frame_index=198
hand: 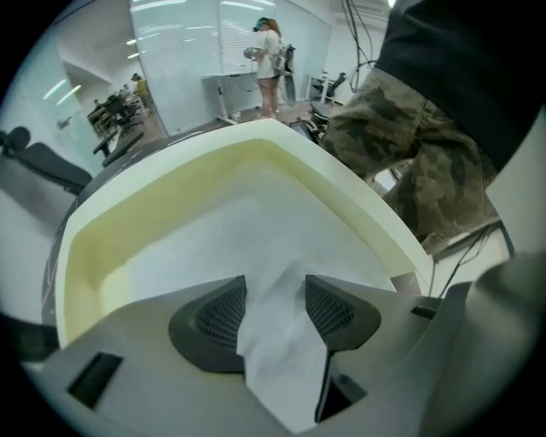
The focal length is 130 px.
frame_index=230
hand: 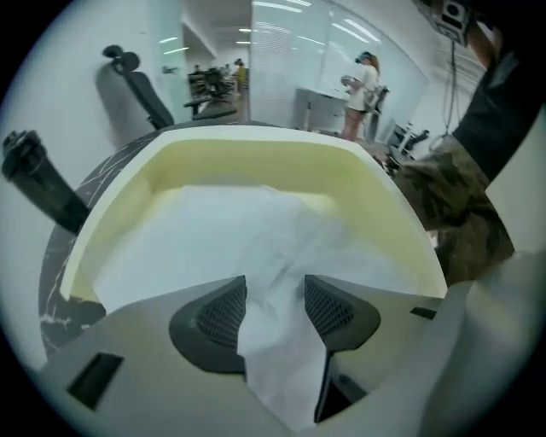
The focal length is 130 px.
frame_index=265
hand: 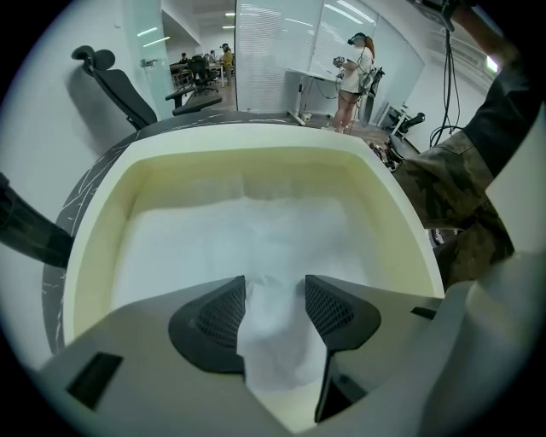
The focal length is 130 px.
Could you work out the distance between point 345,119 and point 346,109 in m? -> The distance separating point 345,119 and point 346,109 is roughly 0.24 m.
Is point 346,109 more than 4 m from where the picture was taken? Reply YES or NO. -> NO
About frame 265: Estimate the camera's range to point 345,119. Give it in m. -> Along the camera's viewing axis, point 345,119 is 1.92 m out.
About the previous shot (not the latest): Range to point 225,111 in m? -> Along the camera's viewing axis, point 225,111 is 0.54 m out.
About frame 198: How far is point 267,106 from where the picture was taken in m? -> Along the camera's viewing axis, point 267,106 is 1.98 m out.
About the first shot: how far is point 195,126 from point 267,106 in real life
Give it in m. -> Between point 267,106 and point 195,126, the distance is 1.38 m.
